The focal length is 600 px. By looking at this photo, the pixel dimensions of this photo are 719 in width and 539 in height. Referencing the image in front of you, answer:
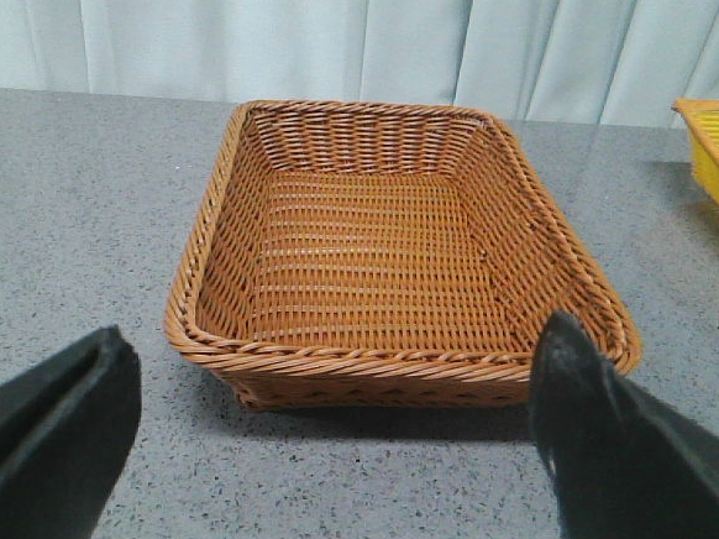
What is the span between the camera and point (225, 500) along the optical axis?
29.4cm

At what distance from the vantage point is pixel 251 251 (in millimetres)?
431

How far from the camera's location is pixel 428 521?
0.29m

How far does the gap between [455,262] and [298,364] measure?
21.1 centimetres

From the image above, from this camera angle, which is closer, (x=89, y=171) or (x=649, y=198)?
(x=89, y=171)

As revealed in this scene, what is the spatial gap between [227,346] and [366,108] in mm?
332

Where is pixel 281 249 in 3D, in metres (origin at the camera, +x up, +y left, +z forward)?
(0.015, 0.059, 0.451)

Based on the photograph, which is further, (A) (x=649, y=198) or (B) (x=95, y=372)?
(A) (x=649, y=198)

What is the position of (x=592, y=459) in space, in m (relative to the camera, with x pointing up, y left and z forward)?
(-0.026, -0.033, 0.087)

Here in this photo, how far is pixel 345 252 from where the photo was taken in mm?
456

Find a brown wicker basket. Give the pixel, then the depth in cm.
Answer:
[208, 240], 35.5 cm

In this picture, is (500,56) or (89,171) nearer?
(89,171)

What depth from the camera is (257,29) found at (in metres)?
0.68

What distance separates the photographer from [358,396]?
0.32 metres

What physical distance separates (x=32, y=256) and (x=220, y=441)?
8.74 inches

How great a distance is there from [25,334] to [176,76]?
0.42 m

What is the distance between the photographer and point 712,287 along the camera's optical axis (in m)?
0.48

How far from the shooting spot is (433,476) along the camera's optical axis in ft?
1.03
